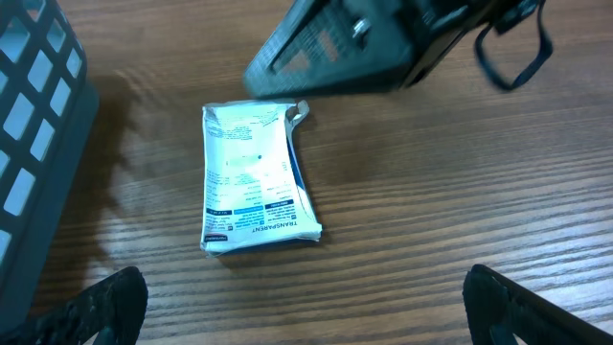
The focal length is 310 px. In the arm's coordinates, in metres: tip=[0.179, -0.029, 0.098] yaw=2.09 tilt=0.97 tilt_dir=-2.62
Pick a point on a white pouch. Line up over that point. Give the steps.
White pouch: at (259, 209)
Spot straight below the gripper: (303, 317)
Gap right in the image ≈ -0.031 m
Gap up in the image ≈ 0.064 m
Image right, in the arm's axes = (cos(yaw), sin(yaw)) = (cos(2.09), sin(2.09)) = (-0.496, 0.868)
Image up, in the arm's axes = (-sin(yaw), cos(yaw)) = (-0.868, -0.496)
Move = gap right × image right + gap up × image up = -0.031 × (-0.496, 0.868) + 0.064 × (-0.868, -0.496) = (-0.040, -0.059) m
Target = tip + move = (0.179, -0.029) + (-0.040, -0.059) = (0.139, -0.088) m
Distance to move = √((-0.040)² + (-0.059)²) = 0.071 m
Lined up already (within 0.02 m)? 0.071 ≥ 0.02, so no
